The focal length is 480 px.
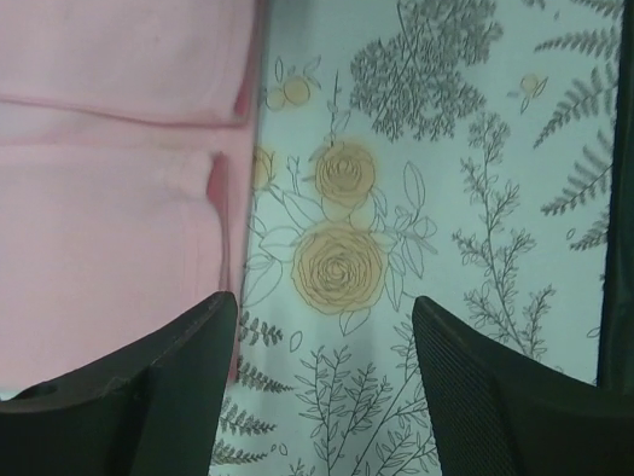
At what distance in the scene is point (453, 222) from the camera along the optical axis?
8.00 inches

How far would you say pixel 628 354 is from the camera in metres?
0.196

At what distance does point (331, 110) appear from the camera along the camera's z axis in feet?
0.687

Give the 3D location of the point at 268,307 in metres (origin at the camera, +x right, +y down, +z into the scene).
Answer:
(-0.021, 0.030, 0.204)

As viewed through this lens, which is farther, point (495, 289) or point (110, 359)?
point (495, 289)

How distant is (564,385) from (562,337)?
0.137 meters

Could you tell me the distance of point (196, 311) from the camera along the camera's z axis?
0.412 feet

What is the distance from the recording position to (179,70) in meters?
0.213

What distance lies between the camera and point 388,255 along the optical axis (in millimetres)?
204

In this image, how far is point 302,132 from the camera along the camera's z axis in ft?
0.687

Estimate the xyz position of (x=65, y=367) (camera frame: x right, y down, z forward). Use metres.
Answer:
(-0.110, 0.057, 0.206)

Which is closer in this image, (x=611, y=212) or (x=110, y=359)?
(x=110, y=359)

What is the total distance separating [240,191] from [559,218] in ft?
0.454

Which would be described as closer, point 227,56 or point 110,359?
point 110,359

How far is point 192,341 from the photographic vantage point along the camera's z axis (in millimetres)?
104

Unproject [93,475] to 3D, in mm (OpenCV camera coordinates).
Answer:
(-29, 31, 61)

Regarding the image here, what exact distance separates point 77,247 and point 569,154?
21.9 centimetres

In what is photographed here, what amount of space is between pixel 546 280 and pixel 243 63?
0.163 m

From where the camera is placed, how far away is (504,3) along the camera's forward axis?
0.209 metres

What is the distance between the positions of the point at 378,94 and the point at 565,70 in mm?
83

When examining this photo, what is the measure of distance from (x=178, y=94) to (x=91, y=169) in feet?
0.168
